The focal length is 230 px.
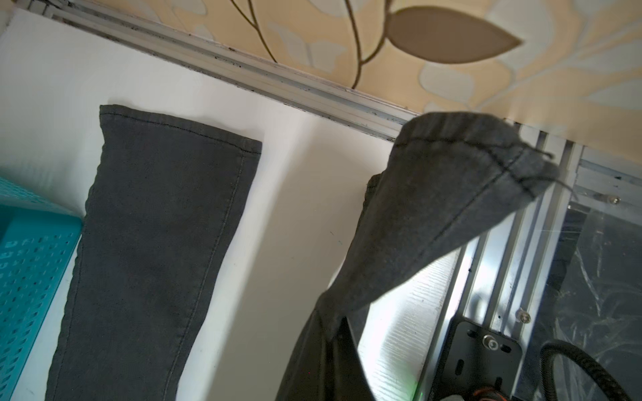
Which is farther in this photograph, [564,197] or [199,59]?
[199,59]

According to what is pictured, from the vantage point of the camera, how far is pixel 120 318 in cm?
27.3

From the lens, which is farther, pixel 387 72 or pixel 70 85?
pixel 70 85

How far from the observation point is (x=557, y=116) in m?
0.233

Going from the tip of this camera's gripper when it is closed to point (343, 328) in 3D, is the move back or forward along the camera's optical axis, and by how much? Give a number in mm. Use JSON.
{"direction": "back", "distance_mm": 18}

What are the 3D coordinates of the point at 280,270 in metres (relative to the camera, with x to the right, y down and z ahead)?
(-0.054, 0.083, 0.265)

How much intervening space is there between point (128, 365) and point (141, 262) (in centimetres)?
11.4

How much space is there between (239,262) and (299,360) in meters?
0.227

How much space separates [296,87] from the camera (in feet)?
1.075

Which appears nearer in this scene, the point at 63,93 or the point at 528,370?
the point at 528,370

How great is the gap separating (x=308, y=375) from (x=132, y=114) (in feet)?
1.230

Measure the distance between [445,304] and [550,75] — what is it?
22.8 cm

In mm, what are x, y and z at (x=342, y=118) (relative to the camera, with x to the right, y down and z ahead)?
(23, -100, 313)

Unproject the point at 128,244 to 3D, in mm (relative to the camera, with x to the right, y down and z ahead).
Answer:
(-247, 58, 280)

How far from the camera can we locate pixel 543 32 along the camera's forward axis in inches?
6.53

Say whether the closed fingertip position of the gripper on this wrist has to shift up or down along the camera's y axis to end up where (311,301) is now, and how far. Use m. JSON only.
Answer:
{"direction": "down", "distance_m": 0.064}

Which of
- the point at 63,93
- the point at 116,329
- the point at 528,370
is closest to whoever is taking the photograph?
the point at 528,370

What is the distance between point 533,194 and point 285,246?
0.236 m

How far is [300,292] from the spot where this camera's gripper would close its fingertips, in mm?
178

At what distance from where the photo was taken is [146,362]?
266 mm

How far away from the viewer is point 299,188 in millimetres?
273

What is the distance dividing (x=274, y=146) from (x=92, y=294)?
0.284 meters

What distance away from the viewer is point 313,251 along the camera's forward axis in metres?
0.265

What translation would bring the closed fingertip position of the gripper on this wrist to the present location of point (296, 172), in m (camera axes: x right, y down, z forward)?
(-0.036, -0.077, 0.181)

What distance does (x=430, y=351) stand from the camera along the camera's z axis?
247 millimetres

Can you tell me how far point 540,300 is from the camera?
24.2cm

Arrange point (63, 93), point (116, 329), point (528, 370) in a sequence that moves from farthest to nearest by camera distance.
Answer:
point (63, 93), point (116, 329), point (528, 370)
